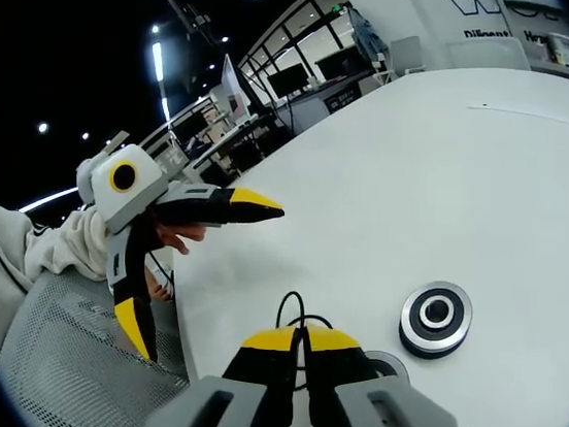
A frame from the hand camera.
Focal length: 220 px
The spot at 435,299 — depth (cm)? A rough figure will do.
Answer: 9
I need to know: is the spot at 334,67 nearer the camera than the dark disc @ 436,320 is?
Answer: No
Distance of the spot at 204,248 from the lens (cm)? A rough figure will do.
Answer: 34
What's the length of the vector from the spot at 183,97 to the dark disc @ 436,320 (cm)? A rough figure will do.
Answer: 563
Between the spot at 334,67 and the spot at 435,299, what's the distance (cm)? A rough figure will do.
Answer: 355
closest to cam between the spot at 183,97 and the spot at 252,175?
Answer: spot at 252,175
